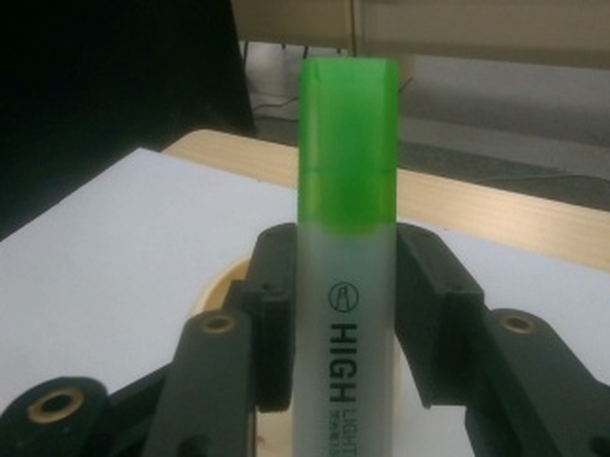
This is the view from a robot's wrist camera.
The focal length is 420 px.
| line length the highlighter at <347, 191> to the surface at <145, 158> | 0.486m |
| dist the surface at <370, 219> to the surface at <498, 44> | 1.574m |
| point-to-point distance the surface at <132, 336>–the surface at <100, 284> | 0.074m |
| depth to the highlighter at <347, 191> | 0.082m |
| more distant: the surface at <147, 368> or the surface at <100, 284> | The surface at <100, 284> |
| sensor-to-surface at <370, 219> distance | 0.081m |
